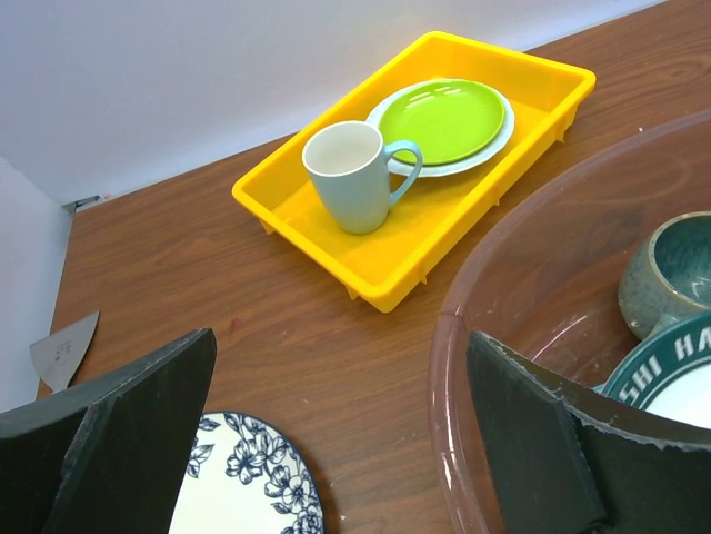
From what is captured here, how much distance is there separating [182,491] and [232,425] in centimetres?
6.7

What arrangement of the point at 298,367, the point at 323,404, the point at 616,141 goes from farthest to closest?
1. the point at 616,141
2. the point at 298,367
3. the point at 323,404

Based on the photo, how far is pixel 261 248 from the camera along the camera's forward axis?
1.713 ft

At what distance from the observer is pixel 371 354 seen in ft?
1.360

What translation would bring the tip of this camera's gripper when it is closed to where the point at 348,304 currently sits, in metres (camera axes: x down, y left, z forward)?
(0.011, 0.007, 0.303)

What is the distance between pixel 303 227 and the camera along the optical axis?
1.707 feet

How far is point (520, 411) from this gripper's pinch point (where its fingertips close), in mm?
67

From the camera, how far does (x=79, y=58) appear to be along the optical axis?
20.72 inches

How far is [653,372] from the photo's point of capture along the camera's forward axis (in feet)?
0.754

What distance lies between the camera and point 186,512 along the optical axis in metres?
0.359

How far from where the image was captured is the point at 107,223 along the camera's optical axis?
2.017 ft

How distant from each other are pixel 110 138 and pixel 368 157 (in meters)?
0.407

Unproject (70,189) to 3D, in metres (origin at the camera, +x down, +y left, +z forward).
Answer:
(-0.123, 0.446, 0.654)

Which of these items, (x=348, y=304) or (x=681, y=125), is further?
(x=348, y=304)

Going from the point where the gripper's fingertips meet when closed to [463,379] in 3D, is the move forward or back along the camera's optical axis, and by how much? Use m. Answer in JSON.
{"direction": "forward", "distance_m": 0.091}

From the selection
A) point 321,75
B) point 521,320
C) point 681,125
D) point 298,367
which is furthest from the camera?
point 321,75

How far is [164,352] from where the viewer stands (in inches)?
4.67

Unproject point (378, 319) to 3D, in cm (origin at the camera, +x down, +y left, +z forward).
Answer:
(4.9, -1.6, 43.4)

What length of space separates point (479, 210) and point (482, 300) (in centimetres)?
20.3

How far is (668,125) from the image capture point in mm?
290

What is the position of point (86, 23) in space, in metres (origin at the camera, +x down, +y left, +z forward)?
(-0.289, 0.324, 0.501)

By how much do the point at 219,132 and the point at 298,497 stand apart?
51.9 cm

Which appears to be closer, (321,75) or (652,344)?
(652,344)

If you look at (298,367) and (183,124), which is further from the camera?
(183,124)

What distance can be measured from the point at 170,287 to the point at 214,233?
0.289 ft

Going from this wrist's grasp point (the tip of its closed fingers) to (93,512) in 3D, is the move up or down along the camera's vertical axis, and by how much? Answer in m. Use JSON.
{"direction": "down", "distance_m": 0.022}

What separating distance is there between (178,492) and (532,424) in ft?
0.316
